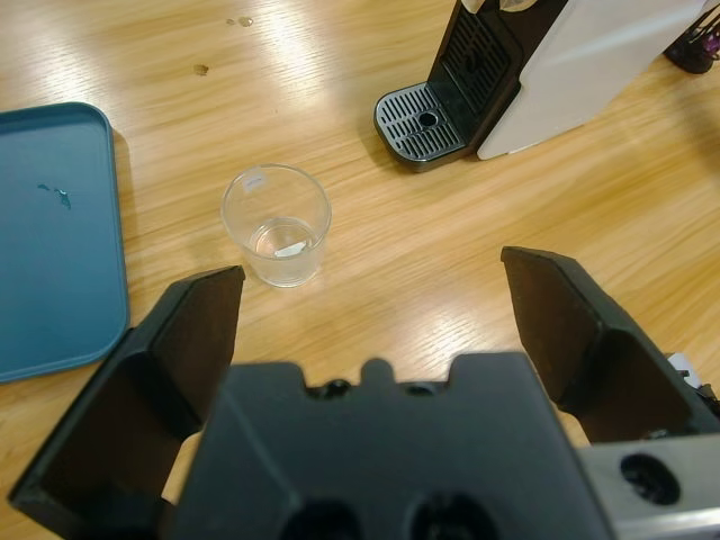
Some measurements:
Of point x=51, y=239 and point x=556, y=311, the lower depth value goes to point x=556, y=311.
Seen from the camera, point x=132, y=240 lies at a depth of 11.2 inches.
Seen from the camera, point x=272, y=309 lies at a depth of 11.4 inches.
